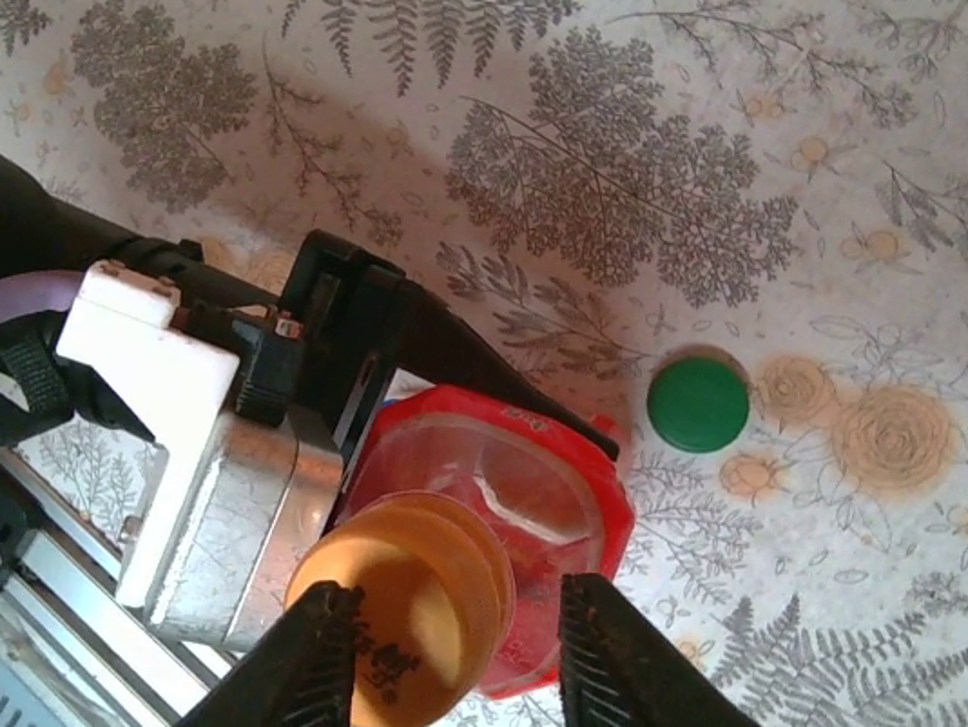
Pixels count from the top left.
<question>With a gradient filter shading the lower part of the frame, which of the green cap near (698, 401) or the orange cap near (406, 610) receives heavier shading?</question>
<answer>the orange cap</answer>
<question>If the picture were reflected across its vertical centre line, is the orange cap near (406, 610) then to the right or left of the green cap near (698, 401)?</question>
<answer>right</answer>
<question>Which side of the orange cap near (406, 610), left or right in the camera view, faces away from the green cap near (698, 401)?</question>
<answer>left</answer>
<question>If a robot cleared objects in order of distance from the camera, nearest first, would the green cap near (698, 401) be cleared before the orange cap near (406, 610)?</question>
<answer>no</answer>
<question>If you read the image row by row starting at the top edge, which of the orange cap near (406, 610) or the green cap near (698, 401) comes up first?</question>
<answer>the green cap</answer>
